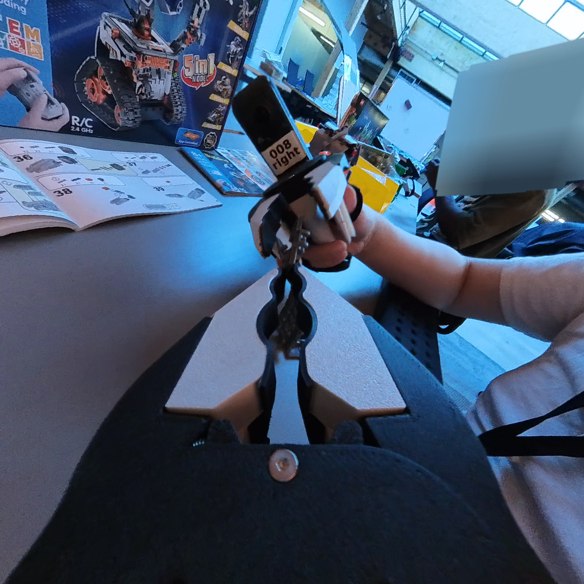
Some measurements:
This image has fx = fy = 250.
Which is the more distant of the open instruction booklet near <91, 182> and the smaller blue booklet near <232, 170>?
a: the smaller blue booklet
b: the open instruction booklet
a
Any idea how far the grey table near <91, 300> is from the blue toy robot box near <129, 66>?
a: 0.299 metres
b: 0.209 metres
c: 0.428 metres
a
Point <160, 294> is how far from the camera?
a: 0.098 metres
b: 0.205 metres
b
